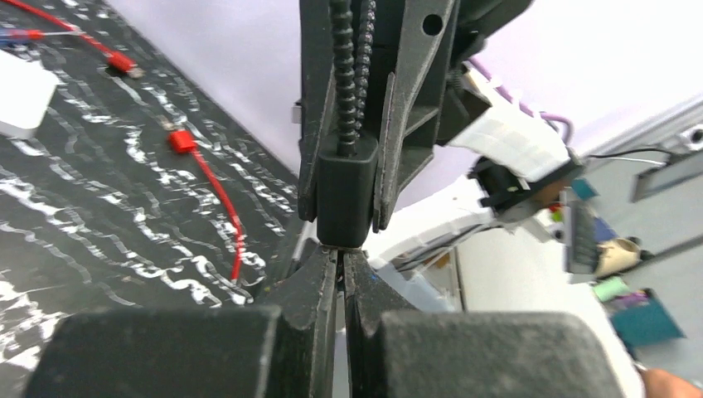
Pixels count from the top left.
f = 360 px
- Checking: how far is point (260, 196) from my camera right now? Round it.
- 0.67 m
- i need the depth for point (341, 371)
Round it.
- 0.59 m
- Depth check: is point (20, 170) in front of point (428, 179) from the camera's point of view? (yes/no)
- Yes
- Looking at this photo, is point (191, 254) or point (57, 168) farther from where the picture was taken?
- Point (191, 254)
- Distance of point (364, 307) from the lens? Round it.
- 0.08 m
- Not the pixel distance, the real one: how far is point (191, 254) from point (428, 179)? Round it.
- 0.53 m
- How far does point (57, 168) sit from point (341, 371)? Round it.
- 0.49 m
